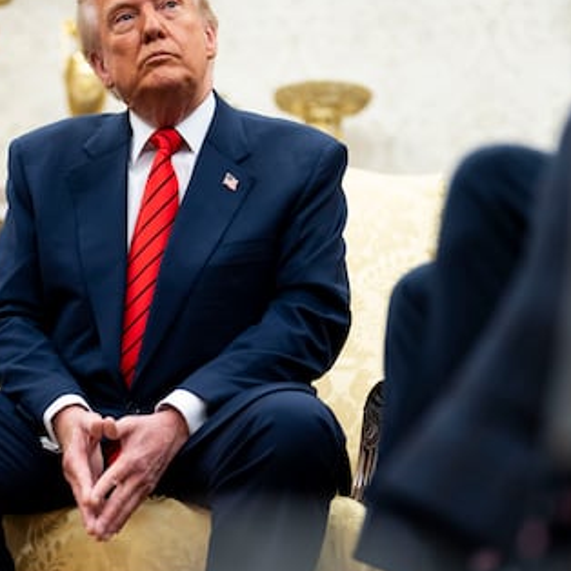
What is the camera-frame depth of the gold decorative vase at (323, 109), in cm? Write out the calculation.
Edges: (274, 100), (372, 95)
True size parallel to the image plane ≈ 26.3 cm
Size in pixels = √((372 − 274)² + (100 − 95)²) = 98 px
Focal length ≈ 1610 px
Depth = focal length × true size / size in pixels = 1610 × 26.3 / 98 = 432.1 cm
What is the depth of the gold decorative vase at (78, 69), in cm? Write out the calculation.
Edges: (72, 20), (84, 115)
True size parallel to the image plane ≈ 25.1 cm
Size in pixels = √((84 − 72)² + (115 − 20)²) = 96 px
Depth = focal length × true size / size in pixels = 1610 × 25.1 / 96 = 420.9 cm
